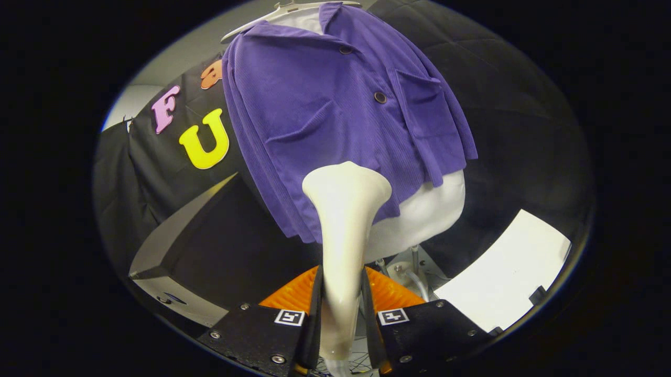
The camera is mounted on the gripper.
Operator: Depth of the purple corduroy jacket at 336,110 from the viewer?
Robot: Roughly 9.2 in.
Operator: How far into the scene is the white mannequin torso at 424,214, counting from the camera?
Robot: Roughly 11.8 in.
Operator: how much further is the spot at 305,213 than the spot at 282,98 from the cam
Robot: Roughly 2.9 in.
Operator: In terms of depth, which comes first from the camera: the cream garment steamer at 346,220 or the spot at 344,132?
Robot: The cream garment steamer at 346,220.
